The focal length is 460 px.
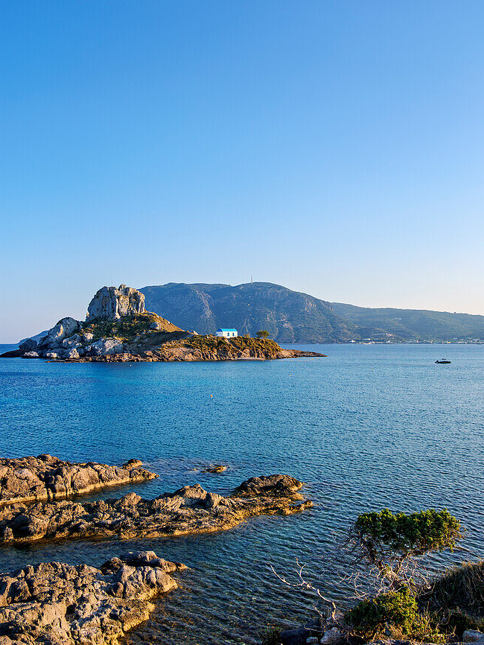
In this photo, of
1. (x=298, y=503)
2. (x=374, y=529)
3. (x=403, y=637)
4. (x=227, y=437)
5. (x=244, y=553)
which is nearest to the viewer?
(x=403, y=637)

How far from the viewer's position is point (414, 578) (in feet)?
77.5

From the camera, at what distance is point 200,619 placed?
796 inches

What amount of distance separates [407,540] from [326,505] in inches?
622

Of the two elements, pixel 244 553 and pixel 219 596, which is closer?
pixel 219 596

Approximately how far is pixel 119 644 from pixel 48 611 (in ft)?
10.4

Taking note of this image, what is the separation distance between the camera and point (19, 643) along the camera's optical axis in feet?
51.2

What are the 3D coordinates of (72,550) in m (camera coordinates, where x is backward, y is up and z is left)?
(-26.86, -13.62, 10.06)

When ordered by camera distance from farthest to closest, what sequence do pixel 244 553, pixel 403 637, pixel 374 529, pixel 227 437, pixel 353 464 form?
pixel 227 437 > pixel 353 464 > pixel 244 553 > pixel 374 529 > pixel 403 637

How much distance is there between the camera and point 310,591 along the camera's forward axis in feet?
75.0

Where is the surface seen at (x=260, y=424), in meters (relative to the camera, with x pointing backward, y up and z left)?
(-63.16, -14.16, -2.41)

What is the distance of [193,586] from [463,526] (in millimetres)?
17755

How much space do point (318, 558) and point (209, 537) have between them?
6.95 meters

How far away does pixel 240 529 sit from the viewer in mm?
30097

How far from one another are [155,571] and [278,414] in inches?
1922

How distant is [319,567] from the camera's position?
2503 cm

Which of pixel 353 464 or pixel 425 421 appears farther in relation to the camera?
pixel 425 421

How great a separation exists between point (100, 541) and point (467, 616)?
20336 mm

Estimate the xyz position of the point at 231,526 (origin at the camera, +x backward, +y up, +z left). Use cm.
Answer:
(-3049, -1364, 71)

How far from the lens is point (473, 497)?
35.3 meters

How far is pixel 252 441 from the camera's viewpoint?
53.6 metres

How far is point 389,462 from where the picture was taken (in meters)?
44.6

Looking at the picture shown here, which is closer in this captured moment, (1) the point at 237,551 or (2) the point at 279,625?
(2) the point at 279,625
